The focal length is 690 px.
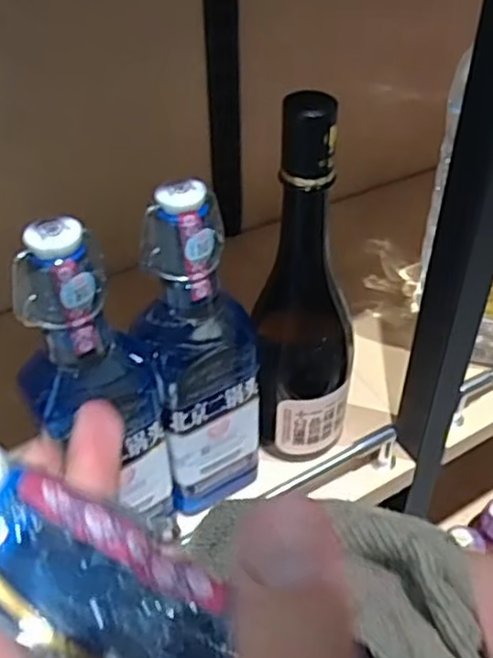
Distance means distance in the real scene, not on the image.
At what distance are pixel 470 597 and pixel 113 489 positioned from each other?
0.334 feet

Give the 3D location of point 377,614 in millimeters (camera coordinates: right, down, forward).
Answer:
(32, 69, 172)

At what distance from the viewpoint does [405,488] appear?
538mm

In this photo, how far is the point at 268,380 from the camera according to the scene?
0.49 meters

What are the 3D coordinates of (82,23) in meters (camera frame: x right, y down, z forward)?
(-0.142, -0.267, 0.597)

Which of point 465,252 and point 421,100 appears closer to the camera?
point 465,252

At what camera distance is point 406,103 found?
0.76 m

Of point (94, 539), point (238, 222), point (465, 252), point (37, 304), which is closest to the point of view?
point (94, 539)

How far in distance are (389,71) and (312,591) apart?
0.70 m

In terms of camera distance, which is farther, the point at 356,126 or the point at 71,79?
the point at 356,126

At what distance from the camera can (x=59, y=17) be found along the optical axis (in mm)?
595

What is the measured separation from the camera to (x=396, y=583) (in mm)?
187

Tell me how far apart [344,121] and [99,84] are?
274 millimetres

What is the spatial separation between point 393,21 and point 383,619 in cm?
64.0

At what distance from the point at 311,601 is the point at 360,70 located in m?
0.69

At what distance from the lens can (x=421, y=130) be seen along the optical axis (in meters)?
0.79

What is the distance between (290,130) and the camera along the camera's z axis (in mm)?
363

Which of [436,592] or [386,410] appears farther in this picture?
[386,410]

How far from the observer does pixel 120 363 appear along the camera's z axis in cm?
39.9

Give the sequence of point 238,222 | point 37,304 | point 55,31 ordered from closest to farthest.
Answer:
point 37,304
point 55,31
point 238,222

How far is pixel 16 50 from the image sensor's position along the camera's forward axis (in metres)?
0.61

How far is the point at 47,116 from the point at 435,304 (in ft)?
1.32

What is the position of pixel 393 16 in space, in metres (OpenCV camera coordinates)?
(0.148, -0.315, 0.665)
